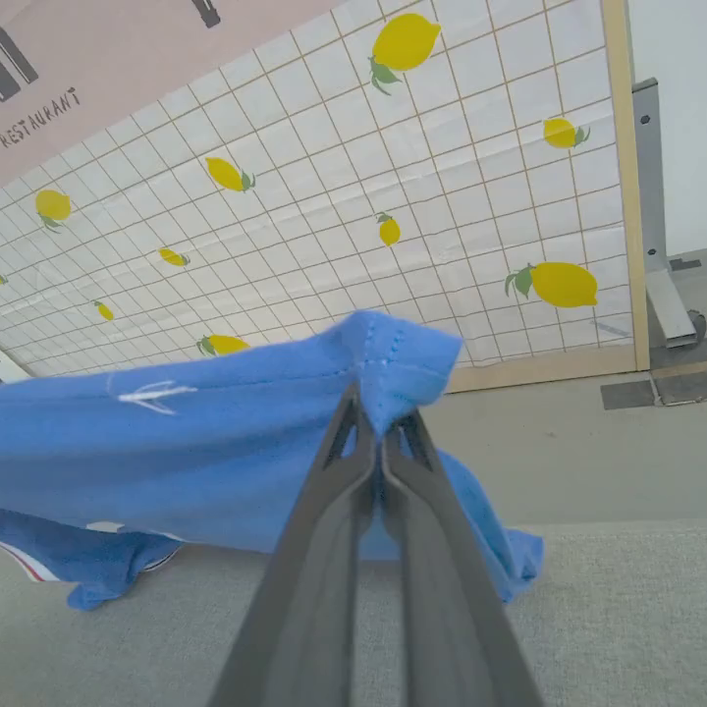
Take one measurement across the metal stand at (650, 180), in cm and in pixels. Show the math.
True span ≈ 36.3 cm
Edge pixels: (635, 85), (678, 345)
Span in pixels = √((678 - 635)² + (345 - 85)²) = 264 px
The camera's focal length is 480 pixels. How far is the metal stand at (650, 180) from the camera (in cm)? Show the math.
Depth = focal length · true span / span in pixels = 480 · 36.3 / 264 = 66.0 cm
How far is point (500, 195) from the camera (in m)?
0.597
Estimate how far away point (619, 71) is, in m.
0.478
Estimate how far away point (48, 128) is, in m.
0.657
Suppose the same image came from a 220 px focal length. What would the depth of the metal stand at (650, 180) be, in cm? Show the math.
Depth = focal length · true span / span in pixels = 220 · 36.3 / 264 = 30.2 cm
